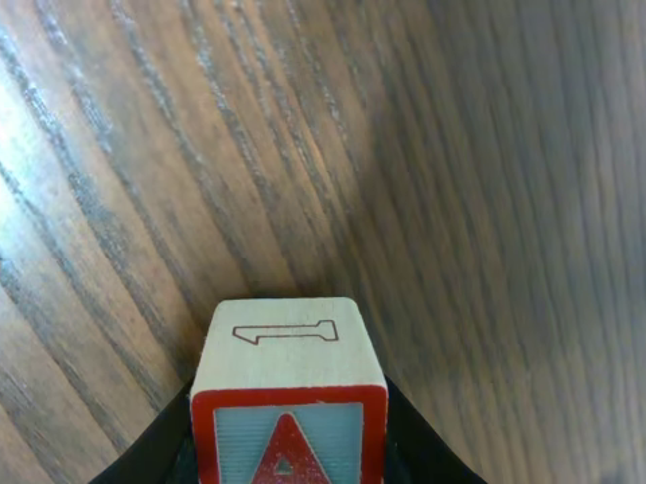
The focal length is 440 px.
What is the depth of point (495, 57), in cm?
9.3
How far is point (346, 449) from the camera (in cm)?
7.2
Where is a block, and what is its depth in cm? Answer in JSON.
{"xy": [288, 390], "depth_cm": 6.8}
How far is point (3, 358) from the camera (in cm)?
8.5
